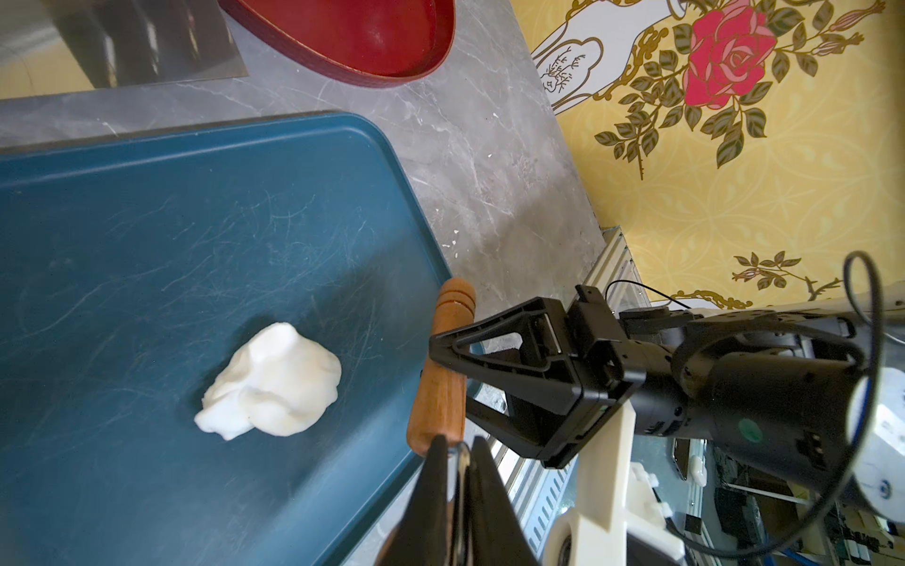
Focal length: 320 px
Input: Q: in the gripper's frame, how should the end effector translate to align with the tray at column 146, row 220?
Output: 17.9 centimetres to the left, 3.1 centimetres up
Input: Does the TCP fall short of the dough after 5.2 centimetres along its heading? True or false?
Output: true
Input: Compute the lateral displacement of the dough from the center of the fingertips.
Output: 11.2 centimetres to the left
